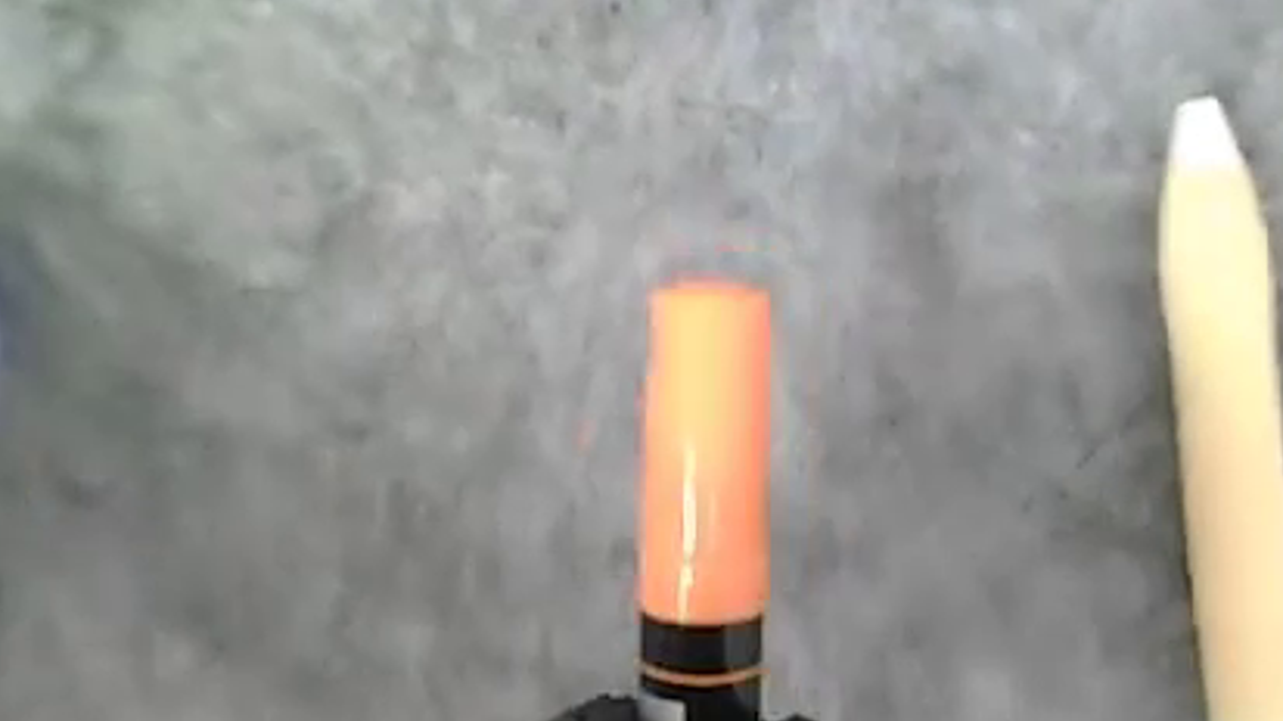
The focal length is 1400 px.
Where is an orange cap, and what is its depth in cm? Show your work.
Position in the image: (706, 449)
Endpoints: (703, 281), (703, 626)
Size in pixels = 626 - 281 = 345 px
True size ≈ 2.9 cm
Distance = focal length × true size / size in pixels = 1400 × 2.9 / 345 = 11.8 cm
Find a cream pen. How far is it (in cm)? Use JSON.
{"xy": [1247, 588], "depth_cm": 15.0}
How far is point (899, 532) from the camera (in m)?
0.15
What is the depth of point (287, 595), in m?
0.15
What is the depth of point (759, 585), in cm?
12.1
